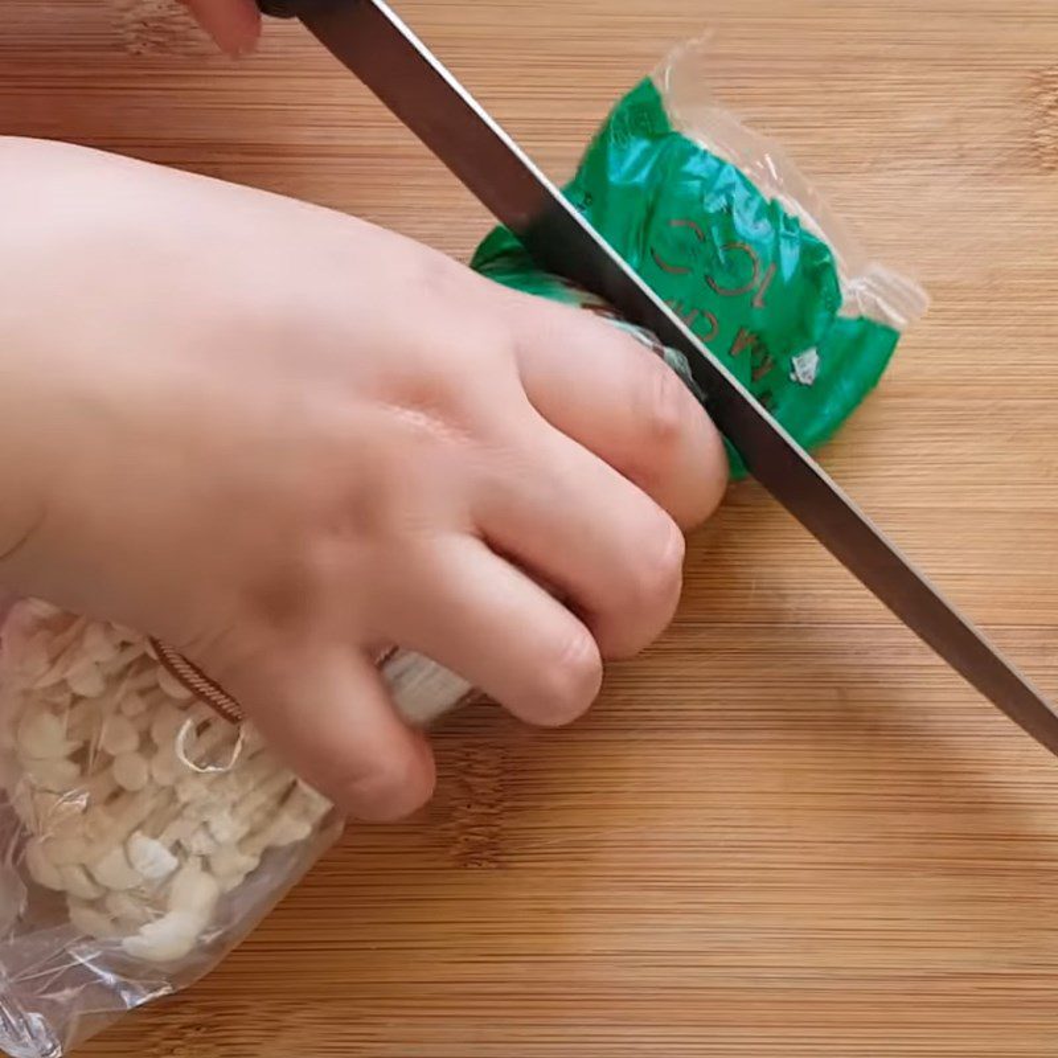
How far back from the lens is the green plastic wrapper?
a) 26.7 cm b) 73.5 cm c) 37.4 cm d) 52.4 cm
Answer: c
